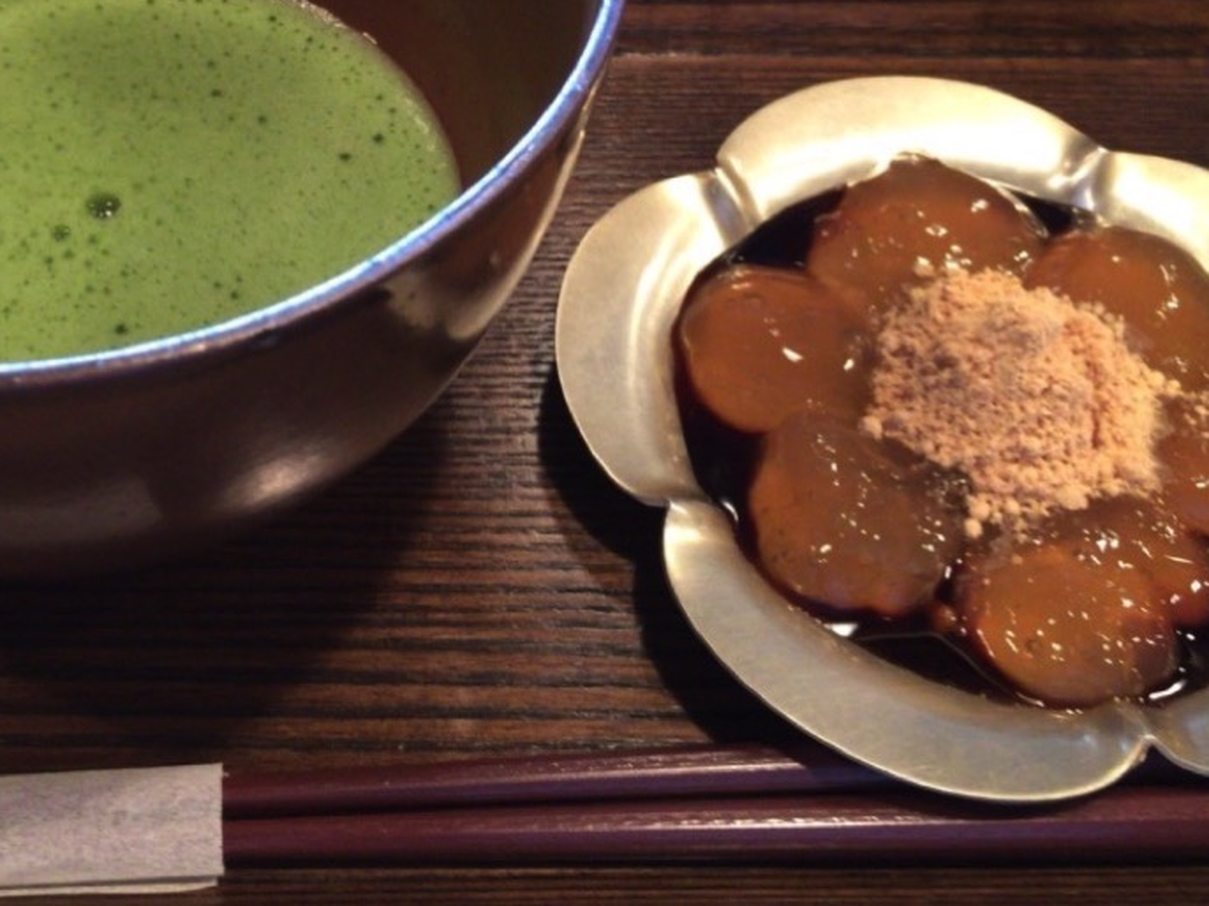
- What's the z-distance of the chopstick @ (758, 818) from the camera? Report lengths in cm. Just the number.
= 25.2
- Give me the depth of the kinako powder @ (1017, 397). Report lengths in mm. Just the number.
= 285
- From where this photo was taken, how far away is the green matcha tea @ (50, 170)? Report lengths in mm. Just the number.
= 301
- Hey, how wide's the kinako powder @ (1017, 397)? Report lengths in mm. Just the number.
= 43
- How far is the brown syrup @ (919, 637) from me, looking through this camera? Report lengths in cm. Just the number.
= 26.8
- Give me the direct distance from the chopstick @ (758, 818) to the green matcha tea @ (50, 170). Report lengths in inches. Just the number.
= 5.3
